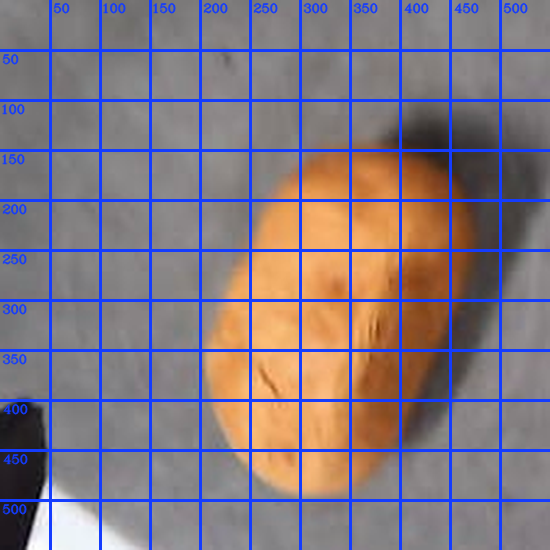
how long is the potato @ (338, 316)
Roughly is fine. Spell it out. four inches
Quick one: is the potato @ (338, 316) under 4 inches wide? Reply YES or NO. YES
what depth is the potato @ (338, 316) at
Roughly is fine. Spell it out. ten inches
